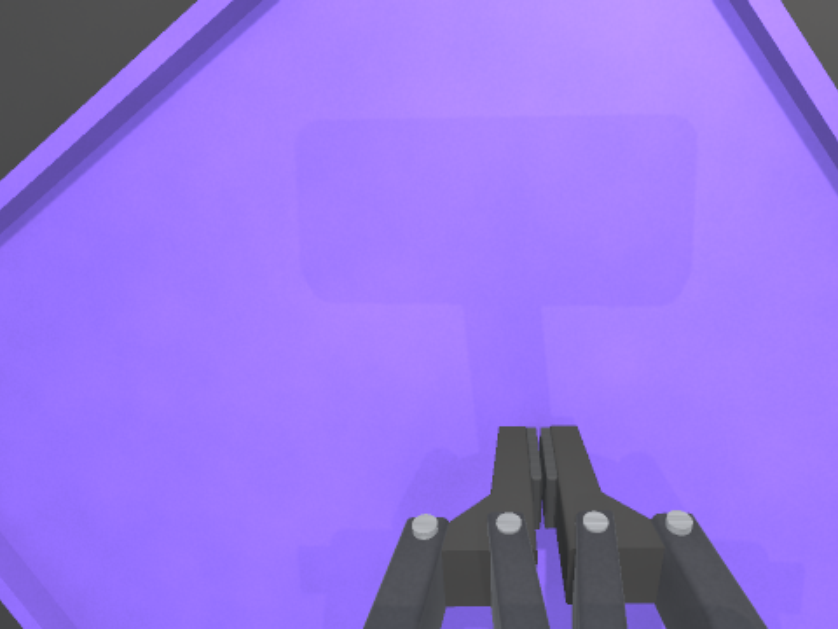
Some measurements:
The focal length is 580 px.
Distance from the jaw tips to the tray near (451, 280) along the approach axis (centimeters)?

Looking down the gripper's axis, the fingertips are behind the tray by 2.0 centimeters.

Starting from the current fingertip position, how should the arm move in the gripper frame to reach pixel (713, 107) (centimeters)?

Your fingertips get to pixel (713, 107) if you move the hand 3.8 centimeters to the right, 7.4 centimeters up and 2.5 centimeters forward.

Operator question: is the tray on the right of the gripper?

No

